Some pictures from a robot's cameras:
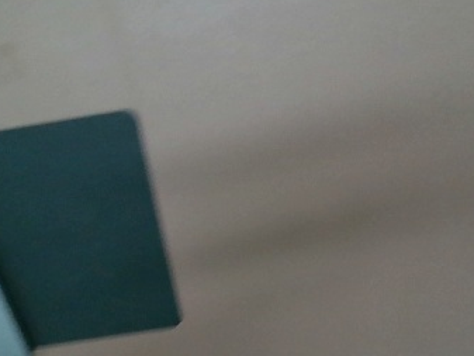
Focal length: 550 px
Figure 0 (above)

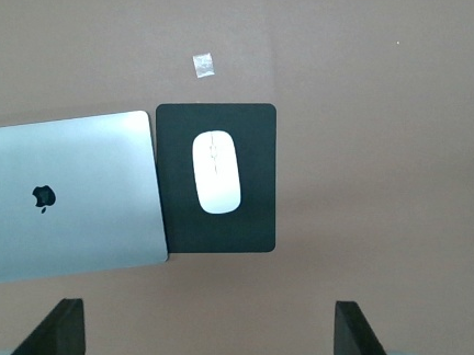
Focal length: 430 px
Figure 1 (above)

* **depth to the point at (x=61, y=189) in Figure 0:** 48.1 centimetres
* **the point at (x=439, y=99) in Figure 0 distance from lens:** 46.6 centimetres
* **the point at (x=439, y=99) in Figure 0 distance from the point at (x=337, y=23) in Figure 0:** 10.9 centimetres
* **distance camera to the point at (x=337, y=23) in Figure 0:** 45.3 centimetres
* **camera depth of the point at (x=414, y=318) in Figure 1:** 62.2 centimetres
